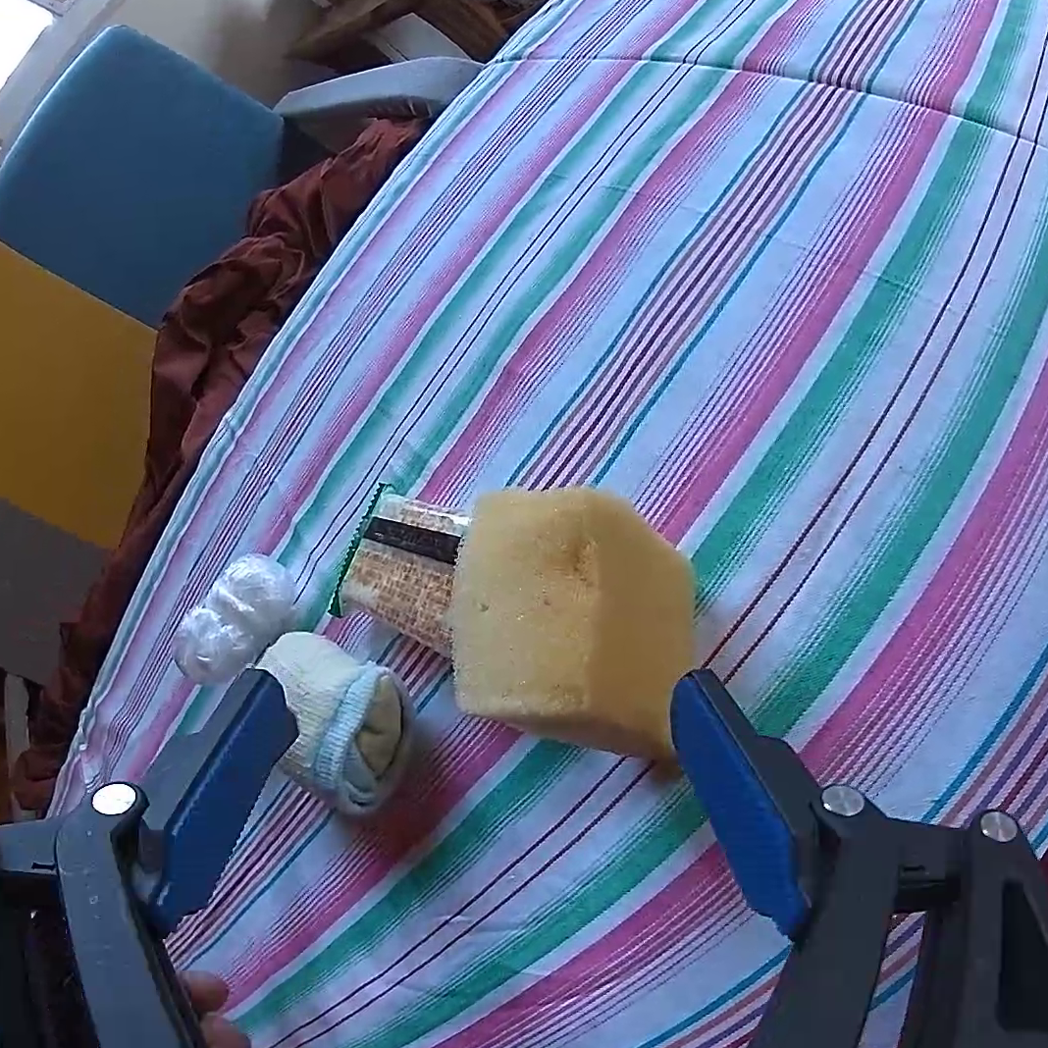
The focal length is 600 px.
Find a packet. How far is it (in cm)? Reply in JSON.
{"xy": [407, 564], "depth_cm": 21.9}
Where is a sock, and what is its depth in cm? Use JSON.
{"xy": [348, 731], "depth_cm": 19.2}
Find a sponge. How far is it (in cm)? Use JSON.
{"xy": [574, 620], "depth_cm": 12.0}
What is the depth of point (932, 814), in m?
0.101
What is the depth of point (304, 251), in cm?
55.3
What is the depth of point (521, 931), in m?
0.161
